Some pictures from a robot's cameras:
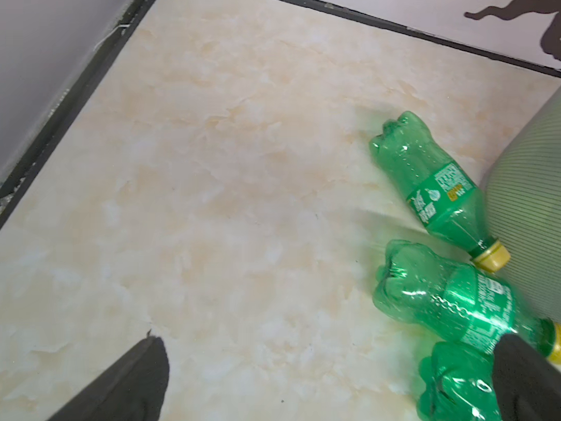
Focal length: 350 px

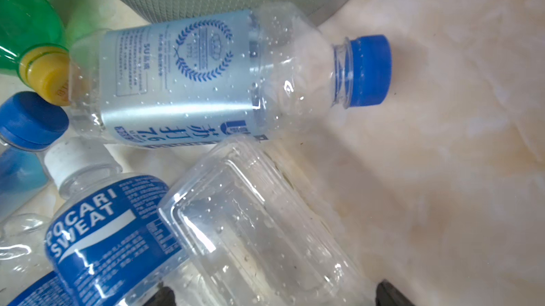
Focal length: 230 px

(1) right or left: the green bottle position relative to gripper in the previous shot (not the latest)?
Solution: Right.
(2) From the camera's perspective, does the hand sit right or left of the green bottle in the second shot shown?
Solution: Right.
